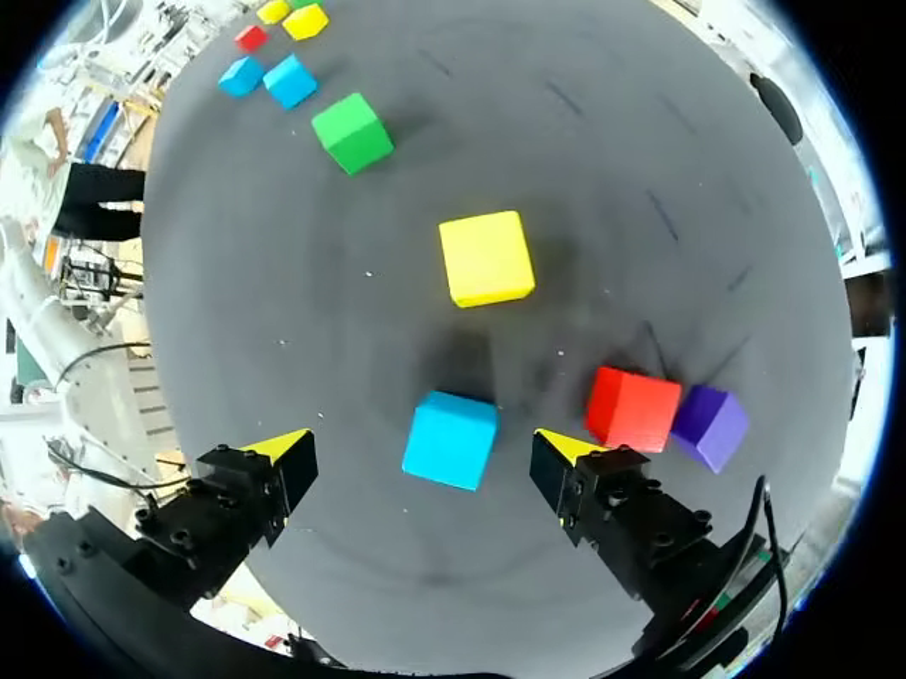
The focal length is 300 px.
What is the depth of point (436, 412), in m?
0.106
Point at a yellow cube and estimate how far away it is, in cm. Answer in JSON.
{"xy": [487, 258], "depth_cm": 10.4}
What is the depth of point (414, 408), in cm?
13.9
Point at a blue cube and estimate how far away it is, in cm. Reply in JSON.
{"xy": [450, 439], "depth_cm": 10.4}
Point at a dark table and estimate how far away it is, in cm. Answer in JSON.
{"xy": [425, 212], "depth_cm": 14.0}
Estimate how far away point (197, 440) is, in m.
0.171
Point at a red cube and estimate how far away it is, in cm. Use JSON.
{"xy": [633, 409], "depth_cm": 9.2}
